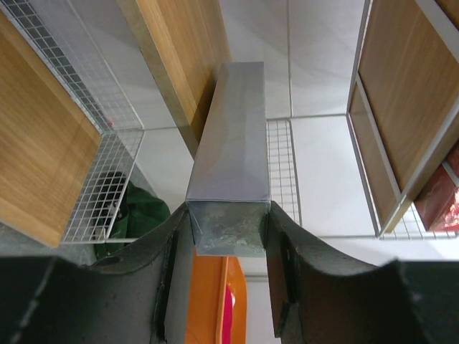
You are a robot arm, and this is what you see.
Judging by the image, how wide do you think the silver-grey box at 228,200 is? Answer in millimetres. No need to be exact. 36 millimeters.
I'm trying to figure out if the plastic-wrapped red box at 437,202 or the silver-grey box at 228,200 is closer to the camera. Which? The silver-grey box.
